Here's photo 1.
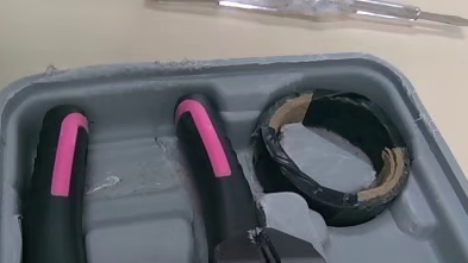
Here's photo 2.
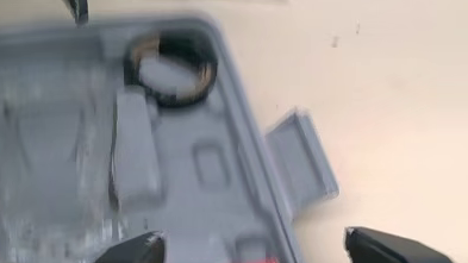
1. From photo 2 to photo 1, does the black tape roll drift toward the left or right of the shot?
right
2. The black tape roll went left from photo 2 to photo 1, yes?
no
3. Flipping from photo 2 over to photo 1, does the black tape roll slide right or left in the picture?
right
